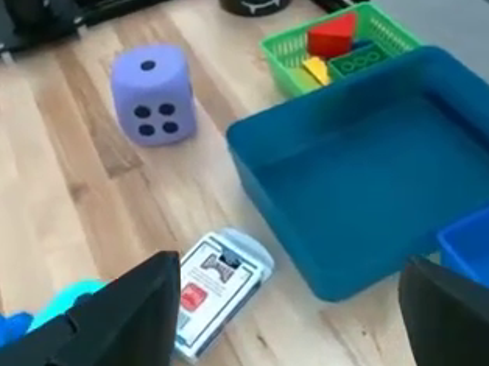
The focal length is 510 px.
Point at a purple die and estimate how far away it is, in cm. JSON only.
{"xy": [151, 78], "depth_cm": 50.7}
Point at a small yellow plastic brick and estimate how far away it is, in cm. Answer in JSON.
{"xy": [313, 63], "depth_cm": 57.8}
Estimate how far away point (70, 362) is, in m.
0.061
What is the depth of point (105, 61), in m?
0.667
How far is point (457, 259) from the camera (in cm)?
38.4
